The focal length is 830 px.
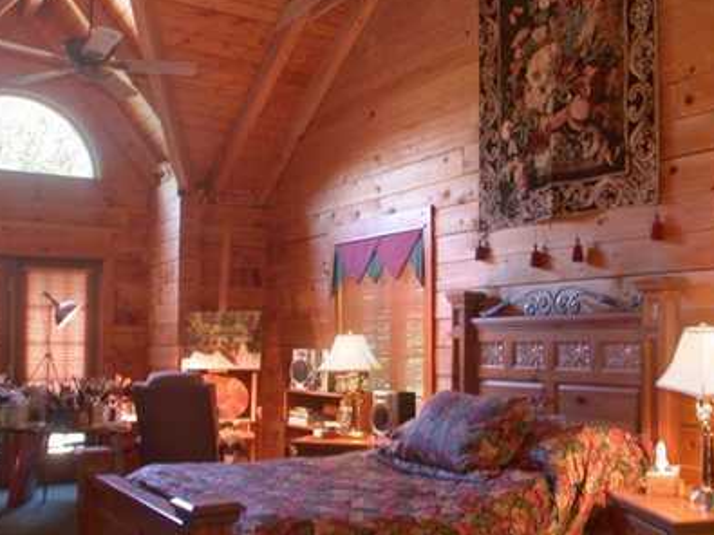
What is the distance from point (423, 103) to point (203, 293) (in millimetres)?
2613

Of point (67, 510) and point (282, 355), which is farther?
point (282, 355)

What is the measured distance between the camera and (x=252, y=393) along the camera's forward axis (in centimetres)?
677

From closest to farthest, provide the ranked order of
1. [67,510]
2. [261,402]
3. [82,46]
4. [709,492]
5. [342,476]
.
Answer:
1. [709,492]
2. [342,476]
3. [82,46]
4. [67,510]
5. [261,402]

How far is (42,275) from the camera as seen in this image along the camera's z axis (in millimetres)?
7095

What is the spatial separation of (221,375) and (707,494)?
4396 mm

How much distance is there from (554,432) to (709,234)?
1.14m

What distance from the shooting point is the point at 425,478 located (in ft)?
11.6

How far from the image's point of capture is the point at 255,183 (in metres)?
7.14

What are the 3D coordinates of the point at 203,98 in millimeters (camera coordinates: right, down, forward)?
(-1161, -1273, 6336)

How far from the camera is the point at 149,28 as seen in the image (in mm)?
5586

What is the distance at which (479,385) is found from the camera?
463 cm

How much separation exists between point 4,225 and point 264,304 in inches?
88.6

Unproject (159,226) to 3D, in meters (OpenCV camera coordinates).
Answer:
(-1.73, -0.35, 7.33)

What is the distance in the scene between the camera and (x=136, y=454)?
519 cm

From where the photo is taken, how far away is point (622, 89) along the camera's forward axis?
4.05 metres

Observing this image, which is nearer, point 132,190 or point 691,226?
point 691,226

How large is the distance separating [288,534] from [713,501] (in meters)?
1.56

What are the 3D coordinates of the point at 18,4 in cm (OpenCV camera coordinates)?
(-268, -208, 668)

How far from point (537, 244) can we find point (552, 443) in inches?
56.4

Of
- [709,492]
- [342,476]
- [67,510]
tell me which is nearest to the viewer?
[709,492]

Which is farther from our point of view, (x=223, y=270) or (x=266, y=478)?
(x=223, y=270)

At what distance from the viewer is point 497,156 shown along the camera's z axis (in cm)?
476
